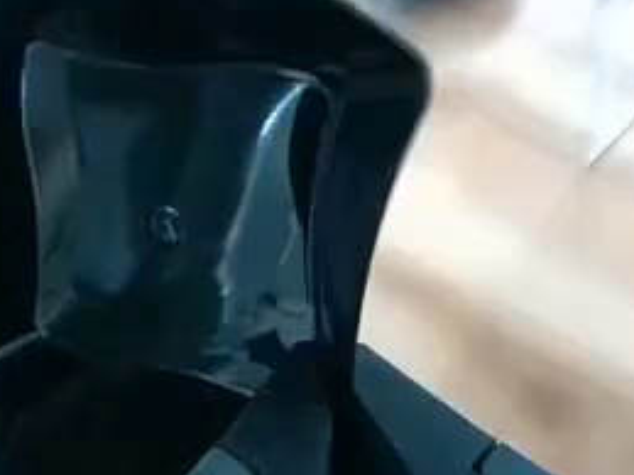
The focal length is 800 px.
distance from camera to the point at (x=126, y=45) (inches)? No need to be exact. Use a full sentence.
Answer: The point at (x=126, y=45) is at a depth of 5 in.
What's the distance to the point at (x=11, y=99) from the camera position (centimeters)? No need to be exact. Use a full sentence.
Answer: Along the camera's viewing axis, the point at (x=11, y=99) is 13 cm out.
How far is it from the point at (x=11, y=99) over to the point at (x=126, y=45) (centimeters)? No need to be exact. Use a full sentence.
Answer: In the real scene, the point at (x=11, y=99) and the point at (x=126, y=45) are separated by 2 cm, point to point.
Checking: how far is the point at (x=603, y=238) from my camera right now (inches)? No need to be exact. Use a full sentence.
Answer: The distance between the lens and the point at (x=603, y=238) is 14 in.
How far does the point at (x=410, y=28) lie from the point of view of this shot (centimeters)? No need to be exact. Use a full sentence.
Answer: The point at (x=410, y=28) lies at roughly 45 cm from the camera.
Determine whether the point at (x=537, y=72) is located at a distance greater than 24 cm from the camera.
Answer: Yes
